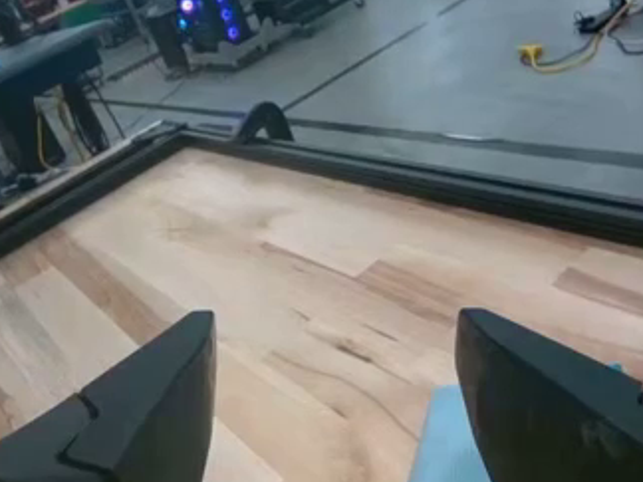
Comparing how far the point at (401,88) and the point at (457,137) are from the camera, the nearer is the point at (457,137).
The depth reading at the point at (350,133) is 10.2 feet.
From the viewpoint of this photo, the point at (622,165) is 6.9 feet away.
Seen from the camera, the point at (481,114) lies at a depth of 9.1 feet.
